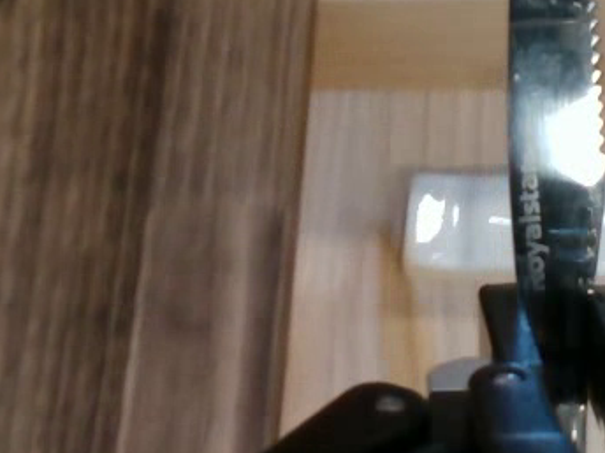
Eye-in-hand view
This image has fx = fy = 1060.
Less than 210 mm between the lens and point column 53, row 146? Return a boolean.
false
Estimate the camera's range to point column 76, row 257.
Relative to the camera, point column 76, row 257 sits at a depth of 369 mm.
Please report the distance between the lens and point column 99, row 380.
From the viewpoint of this photo, point column 99, row 380 is 357 mm away.
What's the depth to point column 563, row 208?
Judging by eye, point column 563, row 208 is 170 mm from the camera.
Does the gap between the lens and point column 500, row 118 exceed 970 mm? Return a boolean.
false
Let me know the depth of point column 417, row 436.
Measured from the camera, point column 417, row 436 is 132 mm away.
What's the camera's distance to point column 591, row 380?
The z-distance from the camera to point column 591, row 380 is 169 mm.
